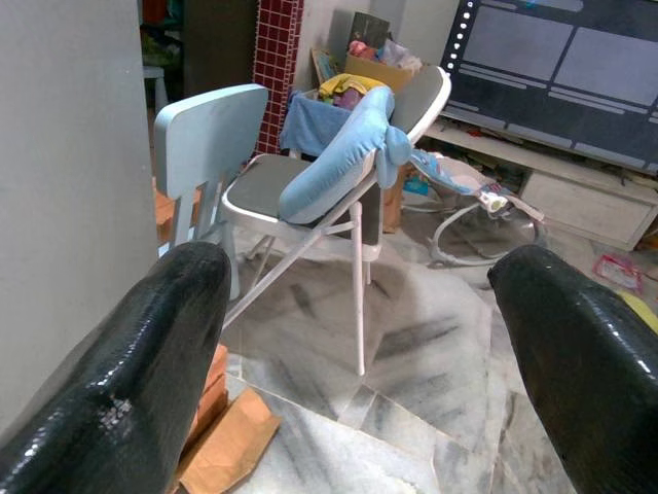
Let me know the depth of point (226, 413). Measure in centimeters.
Point (226, 413) sits about 86.9 cm away.
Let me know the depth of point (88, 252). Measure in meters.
That's 0.533 m.
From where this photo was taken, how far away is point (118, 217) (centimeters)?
Roughly 57.2 cm from the viewpoint.
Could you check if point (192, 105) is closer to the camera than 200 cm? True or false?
True.
